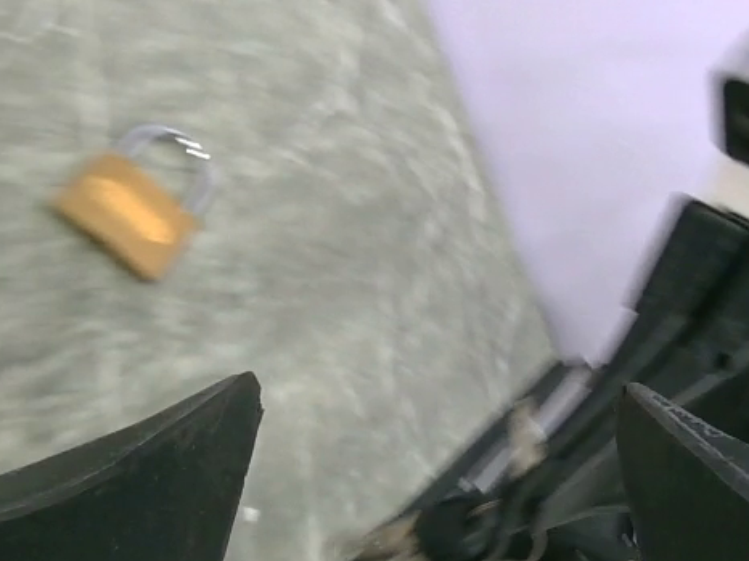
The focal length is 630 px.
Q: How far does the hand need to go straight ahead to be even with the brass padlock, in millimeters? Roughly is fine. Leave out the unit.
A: 197
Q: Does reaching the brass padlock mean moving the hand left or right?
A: left
